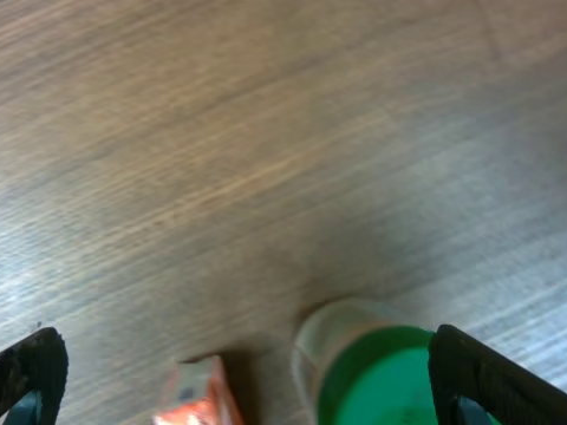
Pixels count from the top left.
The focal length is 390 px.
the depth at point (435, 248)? 22.4 centimetres from the camera.
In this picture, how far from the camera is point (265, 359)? Around 21.0 centimetres.
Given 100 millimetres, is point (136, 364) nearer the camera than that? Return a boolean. false
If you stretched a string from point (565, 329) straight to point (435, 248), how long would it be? roughly 8.9 centimetres
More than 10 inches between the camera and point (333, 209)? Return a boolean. false
